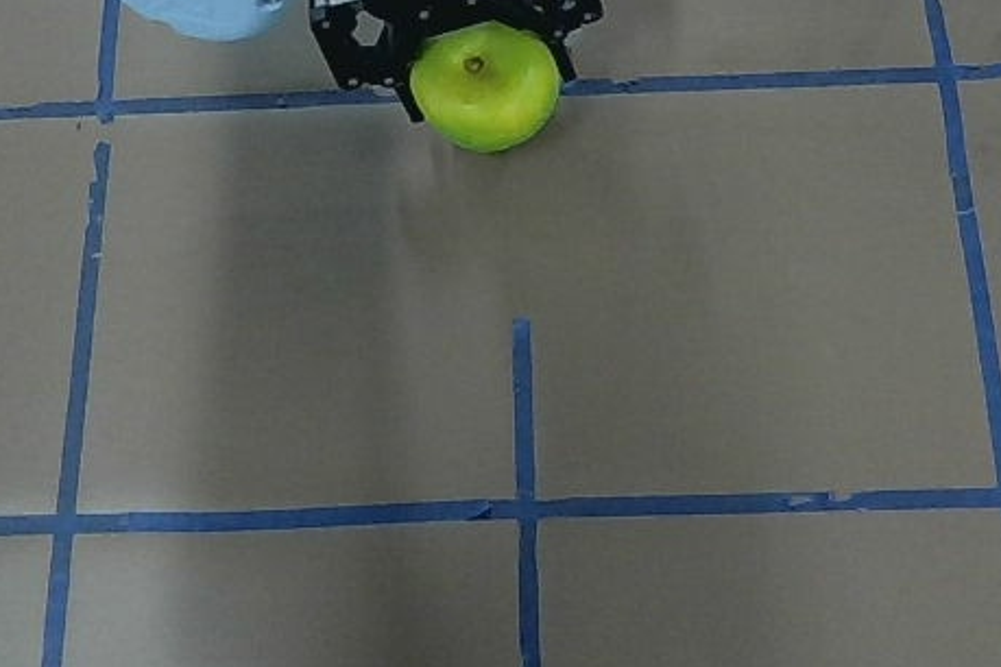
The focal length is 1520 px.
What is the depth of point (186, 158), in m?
0.88
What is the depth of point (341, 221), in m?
0.86
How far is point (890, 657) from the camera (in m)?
0.75
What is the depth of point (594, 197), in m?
0.86
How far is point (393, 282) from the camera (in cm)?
83.9
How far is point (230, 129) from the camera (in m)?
0.88
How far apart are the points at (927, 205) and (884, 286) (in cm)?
5.3
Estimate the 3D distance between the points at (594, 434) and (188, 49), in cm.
33.1
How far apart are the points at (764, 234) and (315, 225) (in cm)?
25.1
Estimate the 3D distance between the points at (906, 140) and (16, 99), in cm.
51.8
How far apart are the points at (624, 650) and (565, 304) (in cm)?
18.1
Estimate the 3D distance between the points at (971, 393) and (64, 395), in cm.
48.4
